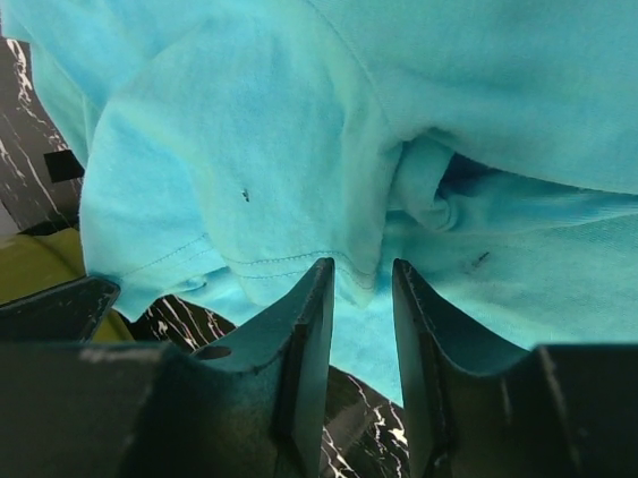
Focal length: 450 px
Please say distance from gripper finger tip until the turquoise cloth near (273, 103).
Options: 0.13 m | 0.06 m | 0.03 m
0.06 m
